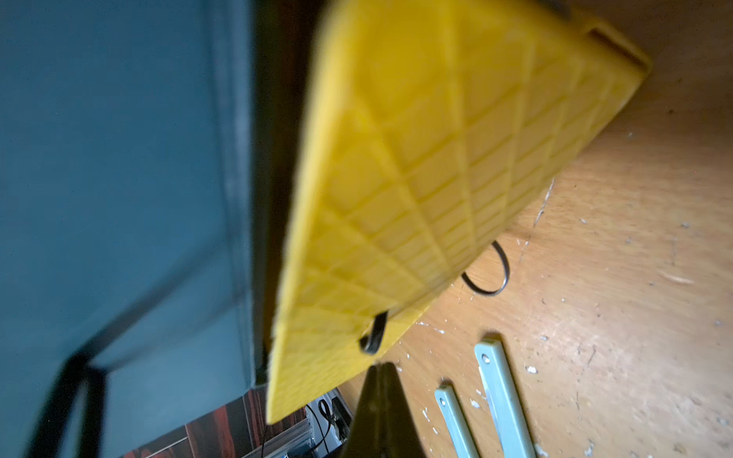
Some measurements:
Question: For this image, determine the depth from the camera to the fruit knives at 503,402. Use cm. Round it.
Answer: Around 18 cm

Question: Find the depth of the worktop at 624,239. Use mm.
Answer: Around 117 mm

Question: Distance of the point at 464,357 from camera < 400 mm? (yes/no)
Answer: Yes

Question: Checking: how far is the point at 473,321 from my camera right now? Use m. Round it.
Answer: Around 0.20 m

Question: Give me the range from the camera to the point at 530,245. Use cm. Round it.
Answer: Around 15 cm

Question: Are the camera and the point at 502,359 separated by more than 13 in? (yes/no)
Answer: No

